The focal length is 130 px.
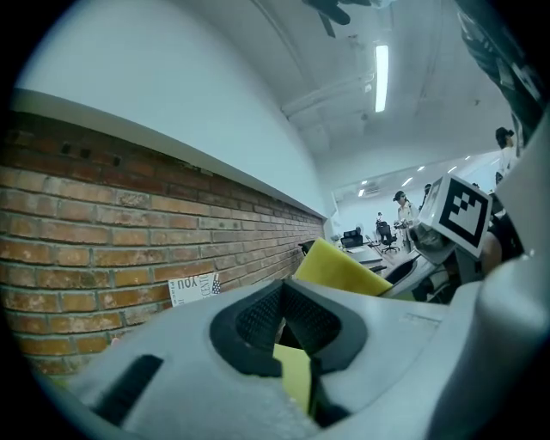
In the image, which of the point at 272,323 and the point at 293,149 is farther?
the point at 293,149

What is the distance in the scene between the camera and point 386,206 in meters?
4.202

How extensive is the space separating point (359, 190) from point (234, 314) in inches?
226.31

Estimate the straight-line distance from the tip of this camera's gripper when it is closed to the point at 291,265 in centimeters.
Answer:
105.9

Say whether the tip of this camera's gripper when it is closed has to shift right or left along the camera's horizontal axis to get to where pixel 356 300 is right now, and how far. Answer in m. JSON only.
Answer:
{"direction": "right", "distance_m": 0.042}

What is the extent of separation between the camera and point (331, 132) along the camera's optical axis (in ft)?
8.003

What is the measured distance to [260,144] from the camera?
0.774 m

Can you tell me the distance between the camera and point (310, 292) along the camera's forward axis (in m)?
0.084

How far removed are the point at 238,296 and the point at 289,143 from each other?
5.224ft

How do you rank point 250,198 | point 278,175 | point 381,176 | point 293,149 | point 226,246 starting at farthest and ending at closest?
point 381,176, point 293,149, point 278,175, point 250,198, point 226,246

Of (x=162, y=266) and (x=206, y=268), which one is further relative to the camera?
(x=206, y=268)

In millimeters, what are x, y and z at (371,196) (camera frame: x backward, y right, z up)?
(-4484, 3701, 859)

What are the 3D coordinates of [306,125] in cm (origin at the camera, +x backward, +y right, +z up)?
(-209.0, 51.8, 171.4)

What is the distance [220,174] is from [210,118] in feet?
0.845

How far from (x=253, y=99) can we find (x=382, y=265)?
1879mm

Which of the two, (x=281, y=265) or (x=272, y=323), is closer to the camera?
(x=272, y=323)

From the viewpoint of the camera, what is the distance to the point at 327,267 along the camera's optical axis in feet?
0.527

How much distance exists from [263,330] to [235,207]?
0.652m

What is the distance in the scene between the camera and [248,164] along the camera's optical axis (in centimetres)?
61.9

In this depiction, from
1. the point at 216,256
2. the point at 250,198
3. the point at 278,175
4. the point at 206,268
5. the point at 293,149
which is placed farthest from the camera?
the point at 293,149

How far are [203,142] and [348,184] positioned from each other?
9.578ft

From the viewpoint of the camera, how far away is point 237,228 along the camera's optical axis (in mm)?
658

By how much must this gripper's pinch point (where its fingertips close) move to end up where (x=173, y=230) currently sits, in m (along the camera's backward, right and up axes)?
(-0.270, -0.375, 0.009)

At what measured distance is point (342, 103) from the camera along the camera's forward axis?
62.73 inches

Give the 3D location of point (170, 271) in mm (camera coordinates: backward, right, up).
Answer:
(-339, -357, -176)

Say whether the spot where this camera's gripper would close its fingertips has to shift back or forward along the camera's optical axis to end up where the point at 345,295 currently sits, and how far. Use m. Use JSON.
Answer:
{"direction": "back", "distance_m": 0.034}

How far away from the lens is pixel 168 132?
0.281 metres
